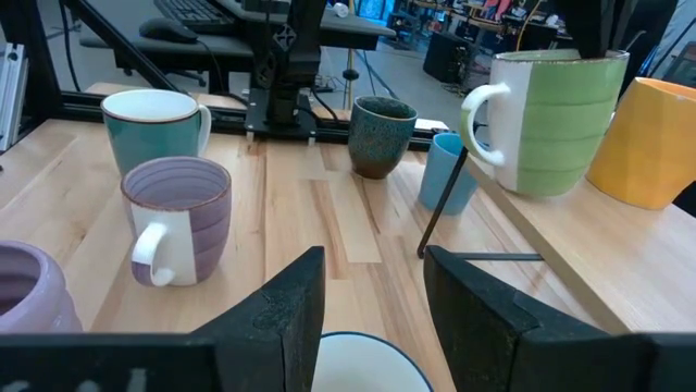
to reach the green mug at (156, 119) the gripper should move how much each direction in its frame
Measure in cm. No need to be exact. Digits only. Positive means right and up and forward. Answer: [-20, +1, +26]
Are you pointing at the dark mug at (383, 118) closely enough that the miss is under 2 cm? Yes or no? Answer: no
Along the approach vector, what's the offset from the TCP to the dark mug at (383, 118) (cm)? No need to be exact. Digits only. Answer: 42
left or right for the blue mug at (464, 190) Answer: right
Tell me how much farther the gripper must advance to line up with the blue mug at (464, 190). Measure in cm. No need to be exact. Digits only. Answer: 38
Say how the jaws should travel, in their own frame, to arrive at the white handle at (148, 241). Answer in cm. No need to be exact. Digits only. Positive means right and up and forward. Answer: [-16, -7, +14]
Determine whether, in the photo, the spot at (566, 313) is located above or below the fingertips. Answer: below
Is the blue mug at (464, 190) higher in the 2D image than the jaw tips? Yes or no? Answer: yes
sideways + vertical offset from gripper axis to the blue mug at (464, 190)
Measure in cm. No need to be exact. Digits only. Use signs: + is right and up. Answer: [+16, -11]
